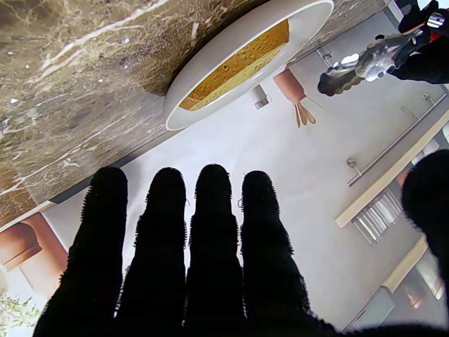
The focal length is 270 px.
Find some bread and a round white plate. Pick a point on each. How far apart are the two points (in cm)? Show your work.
Bread: pixel (249, 60), depth: about 31.2 cm
Round white plate: pixel (240, 31), depth: about 24.8 cm
Offset in the image plane: about 1.7 cm
Depth offset = 31.2 - 24.8 = 6.4 cm
Total distance = sqrt(offset in the image plane^2 + depth offset^2) = sqrt(1.7^2 + 6.4^2) = 6.6 cm
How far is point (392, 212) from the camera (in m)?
0.773
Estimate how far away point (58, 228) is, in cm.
58.0
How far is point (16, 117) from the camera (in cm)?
20.3
